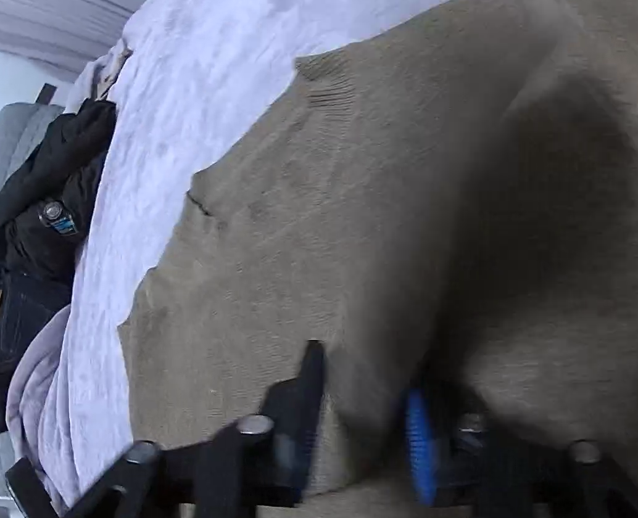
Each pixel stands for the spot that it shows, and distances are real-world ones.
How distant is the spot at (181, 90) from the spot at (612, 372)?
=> about 42.6 centimeters
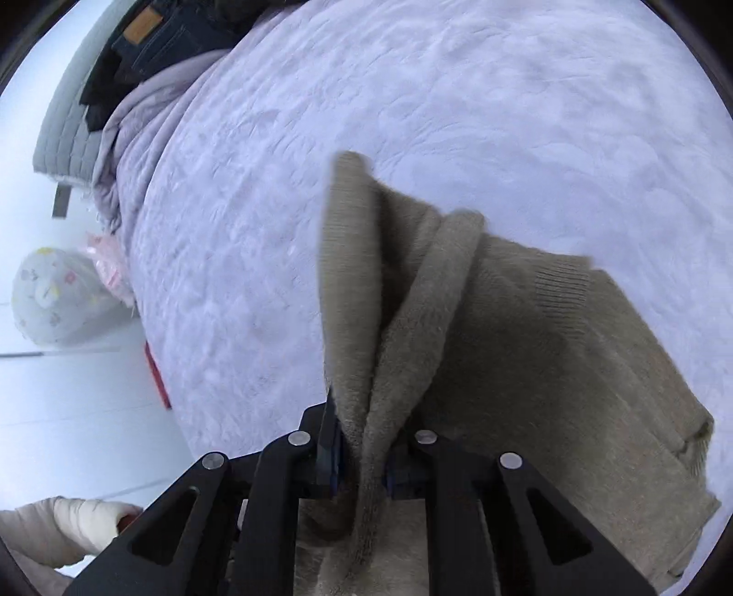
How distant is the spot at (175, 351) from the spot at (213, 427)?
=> about 12.6 centimeters
